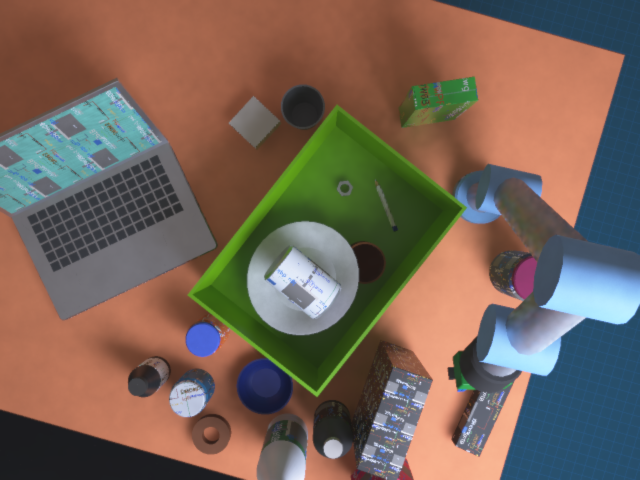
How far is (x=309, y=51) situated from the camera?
1.18 m

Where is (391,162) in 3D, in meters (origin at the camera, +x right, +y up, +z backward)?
(0.122, 0.132, -1.102)

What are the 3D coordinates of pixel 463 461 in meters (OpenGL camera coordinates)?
(0.264, -0.408, -1.191)

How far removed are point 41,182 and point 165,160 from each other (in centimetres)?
21.4

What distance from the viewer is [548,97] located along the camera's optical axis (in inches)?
46.25

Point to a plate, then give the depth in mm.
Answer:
[320, 252], 1125 mm

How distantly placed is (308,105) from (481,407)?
0.62m

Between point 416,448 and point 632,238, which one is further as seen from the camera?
point 632,238

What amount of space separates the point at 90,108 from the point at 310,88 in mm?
357

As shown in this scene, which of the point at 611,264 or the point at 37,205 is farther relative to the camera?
the point at 37,205

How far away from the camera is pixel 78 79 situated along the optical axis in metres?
1.18

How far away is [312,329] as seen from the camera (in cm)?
108.2

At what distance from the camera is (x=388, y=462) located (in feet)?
3.17

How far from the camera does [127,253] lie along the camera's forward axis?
1.18 m

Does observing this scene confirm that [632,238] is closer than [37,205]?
No

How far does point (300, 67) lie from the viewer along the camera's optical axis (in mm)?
1177

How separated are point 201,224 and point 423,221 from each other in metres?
0.40

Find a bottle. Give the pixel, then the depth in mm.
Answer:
[149, 376], 1093 mm

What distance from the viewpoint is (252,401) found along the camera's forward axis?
46.31 inches
